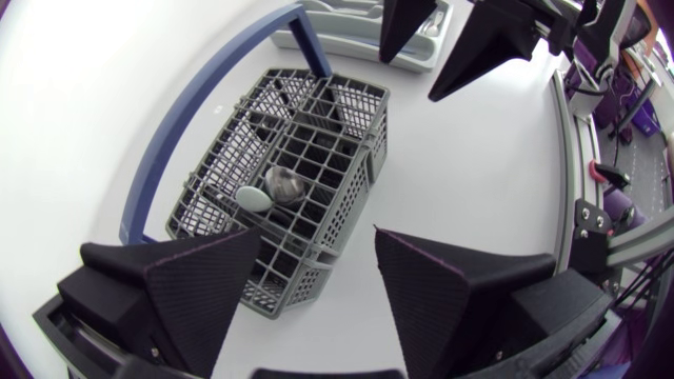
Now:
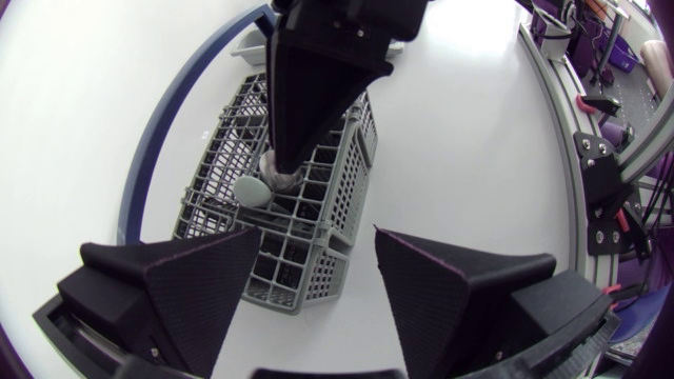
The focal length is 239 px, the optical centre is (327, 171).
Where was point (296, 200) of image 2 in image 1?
[294, 216]
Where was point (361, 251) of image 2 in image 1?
[348, 260]
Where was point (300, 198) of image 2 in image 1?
[298, 215]
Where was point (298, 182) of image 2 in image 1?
[299, 199]
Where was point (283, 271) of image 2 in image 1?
[270, 279]
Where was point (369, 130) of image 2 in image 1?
[380, 149]
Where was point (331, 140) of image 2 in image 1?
[339, 162]
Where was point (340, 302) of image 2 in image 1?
[316, 307]
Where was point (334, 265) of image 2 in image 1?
[317, 275]
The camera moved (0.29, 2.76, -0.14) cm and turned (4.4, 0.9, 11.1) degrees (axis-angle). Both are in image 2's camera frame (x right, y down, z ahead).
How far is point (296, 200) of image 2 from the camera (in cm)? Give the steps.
Same point in image 1: (294, 216)
Lens distortion: small
With the camera's turn undone = (294, 216) rotated by (-4.4, -0.9, -11.1) degrees = (301, 241)
Disparity in y = 241 - 200 = 41 px
Pixels from centre = 241 - 171 = 70 px
Depth = (focal length × move down - pixels from centre × move ahead) / disparity = (239 × 2.76 - 70 × (-0.14)) / 41 = (659.64 - (-9.8)) / 41 = 669.44 / 41 = 16.3 cm
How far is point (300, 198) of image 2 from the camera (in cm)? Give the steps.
Same point in image 1: (298, 215)
Lens distortion: small
With the camera's turn undone = (298, 215) rotated by (-4.4, -0.9, -11.1) degrees = (305, 240)
Disparity in y = 240 - 198 = 42 px
Pixels from centre = 240 - 171 = 69 px
Depth = (focal length × move down - pixels from centre × move ahead) / disparity = (239 × 2.76 - 69 × (-0.14)) / 42 = (659.64 - (-9.66)) / 42 = 669.3 / 42 = 15.9 cm
